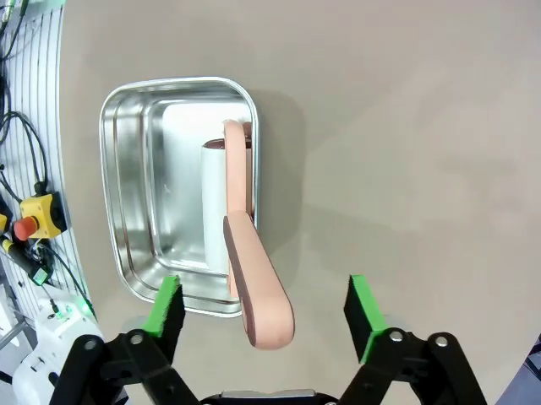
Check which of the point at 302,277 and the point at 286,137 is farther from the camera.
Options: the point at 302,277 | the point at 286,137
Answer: the point at 302,277
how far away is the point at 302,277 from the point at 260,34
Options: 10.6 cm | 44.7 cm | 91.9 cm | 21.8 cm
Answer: 21.8 cm
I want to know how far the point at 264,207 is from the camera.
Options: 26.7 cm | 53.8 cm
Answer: 26.7 cm
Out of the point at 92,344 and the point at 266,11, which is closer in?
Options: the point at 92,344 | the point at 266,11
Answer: the point at 92,344
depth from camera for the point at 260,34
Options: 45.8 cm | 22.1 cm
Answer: 22.1 cm
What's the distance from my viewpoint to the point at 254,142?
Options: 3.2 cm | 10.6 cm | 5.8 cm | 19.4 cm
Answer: 19.4 cm
